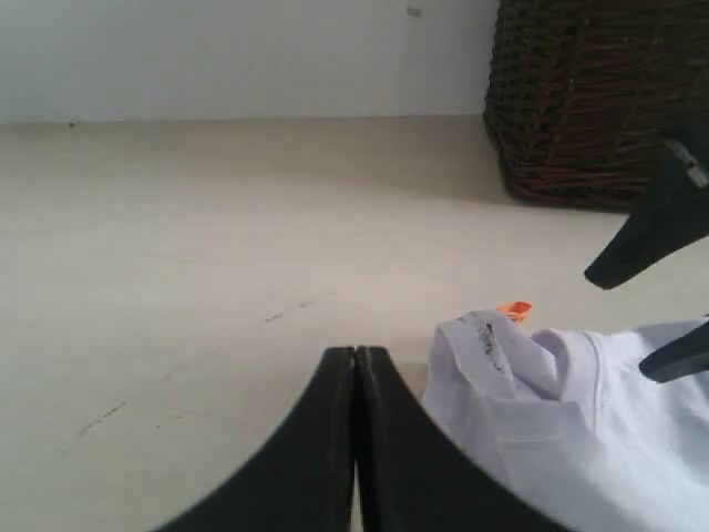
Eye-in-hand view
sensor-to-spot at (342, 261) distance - 43.6 cm.
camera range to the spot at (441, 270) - 42.7 cm.
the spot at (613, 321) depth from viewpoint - 38.1 cm.
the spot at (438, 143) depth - 61.4 cm.
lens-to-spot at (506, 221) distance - 48.6 cm.
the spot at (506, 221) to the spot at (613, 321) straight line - 13.5 cm.
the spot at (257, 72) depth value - 62.1 cm.
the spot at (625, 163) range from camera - 47.5 cm.
